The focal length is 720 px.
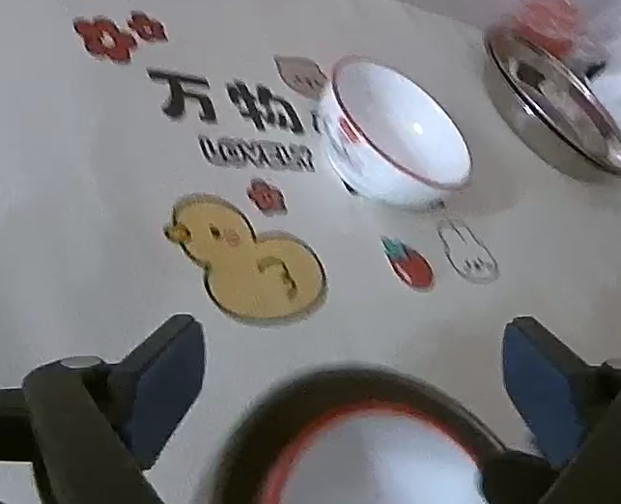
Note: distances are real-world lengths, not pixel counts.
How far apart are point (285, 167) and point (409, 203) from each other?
0.222 ft

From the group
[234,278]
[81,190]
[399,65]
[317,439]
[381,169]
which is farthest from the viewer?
[399,65]

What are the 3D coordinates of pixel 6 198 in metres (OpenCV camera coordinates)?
(-0.109, -0.017, 0.243)

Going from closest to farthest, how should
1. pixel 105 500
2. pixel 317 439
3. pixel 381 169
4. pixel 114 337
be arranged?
1. pixel 105 500
2. pixel 317 439
3. pixel 114 337
4. pixel 381 169

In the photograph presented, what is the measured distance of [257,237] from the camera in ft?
1.022

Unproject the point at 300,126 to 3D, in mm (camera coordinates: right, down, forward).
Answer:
(-5, -67, 384)

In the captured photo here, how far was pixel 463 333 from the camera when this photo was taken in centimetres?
35.4

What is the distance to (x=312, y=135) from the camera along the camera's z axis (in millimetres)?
384

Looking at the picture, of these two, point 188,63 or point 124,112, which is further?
point 188,63

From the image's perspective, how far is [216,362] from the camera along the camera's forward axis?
0.849ft

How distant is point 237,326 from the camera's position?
0.901ft

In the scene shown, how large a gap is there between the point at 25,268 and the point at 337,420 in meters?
0.115

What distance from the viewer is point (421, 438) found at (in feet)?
0.710

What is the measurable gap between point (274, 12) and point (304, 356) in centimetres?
25.2

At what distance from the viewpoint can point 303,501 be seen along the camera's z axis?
0.600 ft

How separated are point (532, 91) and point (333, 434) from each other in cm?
47.3

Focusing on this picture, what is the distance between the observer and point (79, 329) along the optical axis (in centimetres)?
23.2

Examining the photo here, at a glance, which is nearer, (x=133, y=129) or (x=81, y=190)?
(x=81, y=190)

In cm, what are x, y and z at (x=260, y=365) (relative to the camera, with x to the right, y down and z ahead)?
(-1.9, 4.3, 27.1)

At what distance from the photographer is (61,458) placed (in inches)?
3.07

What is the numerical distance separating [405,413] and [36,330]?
0.389 ft

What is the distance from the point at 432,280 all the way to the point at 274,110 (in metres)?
0.121

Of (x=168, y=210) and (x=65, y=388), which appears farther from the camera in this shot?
(x=168, y=210)
